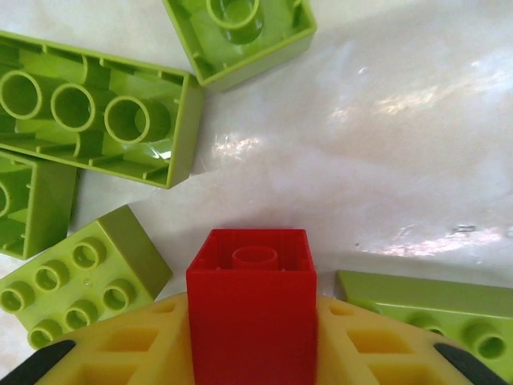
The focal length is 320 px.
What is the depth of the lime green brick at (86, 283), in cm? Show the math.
Actual size ≈ 5.0 cm
Endpoints: (22, 324), (151, 243)
Size in the image = √((151 - 22)² + (324 - 243)²) = 152 px
Depth = focal length × actual size / size in the image = 320 × 5.0 / 152 = 10.5 cm
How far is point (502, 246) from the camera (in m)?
0.103
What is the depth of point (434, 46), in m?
0.093
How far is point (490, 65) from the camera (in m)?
0.093
